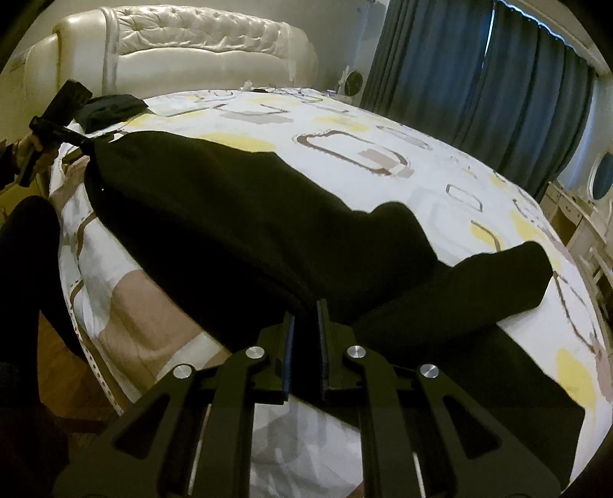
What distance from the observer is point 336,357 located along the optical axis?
0.076m

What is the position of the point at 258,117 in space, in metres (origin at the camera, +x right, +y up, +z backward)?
(-0.145, 0.386, -0.618)

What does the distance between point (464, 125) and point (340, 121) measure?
2.372 metres

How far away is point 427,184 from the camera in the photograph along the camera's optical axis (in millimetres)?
448

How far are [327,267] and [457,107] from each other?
3020mm

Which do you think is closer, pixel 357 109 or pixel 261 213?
pixel 261 213

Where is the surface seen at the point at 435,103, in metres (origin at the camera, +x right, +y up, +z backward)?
(1.528, 1.712, -2.134)

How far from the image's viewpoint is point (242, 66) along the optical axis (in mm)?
1028

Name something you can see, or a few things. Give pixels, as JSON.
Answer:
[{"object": "cream tufted headboard", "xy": [184, 50]}]

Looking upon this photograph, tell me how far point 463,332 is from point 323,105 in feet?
4.284

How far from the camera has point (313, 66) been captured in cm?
153.3

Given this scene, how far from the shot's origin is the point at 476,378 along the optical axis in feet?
0.371

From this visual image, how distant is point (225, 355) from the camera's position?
12.5 cm

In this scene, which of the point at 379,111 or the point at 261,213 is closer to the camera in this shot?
the point at 261,213

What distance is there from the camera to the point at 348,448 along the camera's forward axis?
94 mm

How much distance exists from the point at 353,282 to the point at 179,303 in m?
0.118

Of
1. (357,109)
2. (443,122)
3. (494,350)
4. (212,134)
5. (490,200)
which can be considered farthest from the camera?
(443,122)

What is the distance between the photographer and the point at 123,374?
0.097 metres
